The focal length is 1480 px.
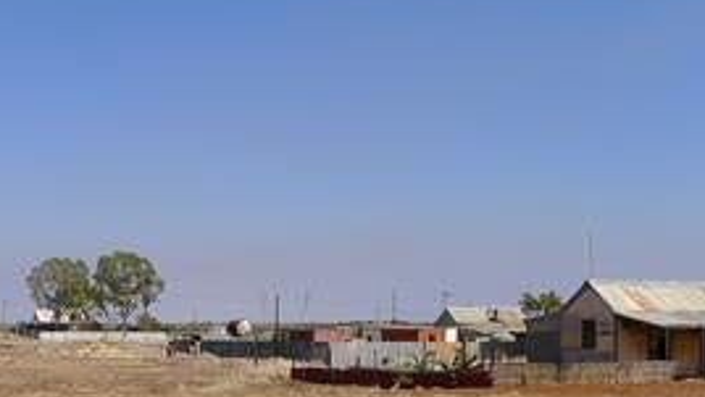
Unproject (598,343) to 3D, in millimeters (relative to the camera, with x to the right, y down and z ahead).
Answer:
(8834, 5233, 54037)

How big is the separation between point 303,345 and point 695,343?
27.3 meters

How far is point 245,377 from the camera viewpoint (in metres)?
54.5

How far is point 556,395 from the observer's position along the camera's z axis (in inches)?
1626

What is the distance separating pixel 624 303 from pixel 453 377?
11.2 metres

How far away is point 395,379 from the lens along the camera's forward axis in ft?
149

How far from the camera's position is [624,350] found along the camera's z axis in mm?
53017

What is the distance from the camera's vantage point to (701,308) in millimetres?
55541

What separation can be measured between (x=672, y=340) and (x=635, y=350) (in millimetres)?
1537

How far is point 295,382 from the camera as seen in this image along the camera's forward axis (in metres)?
49.2

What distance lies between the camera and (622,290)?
55.3 meters

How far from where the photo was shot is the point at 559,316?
5701cm

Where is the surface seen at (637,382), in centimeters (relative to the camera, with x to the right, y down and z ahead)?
(922, 598, 4860)

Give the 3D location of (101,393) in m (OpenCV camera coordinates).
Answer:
(-7.47, 5.79, 43.57)

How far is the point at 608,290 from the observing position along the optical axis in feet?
180

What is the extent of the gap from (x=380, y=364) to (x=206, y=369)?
9.54m
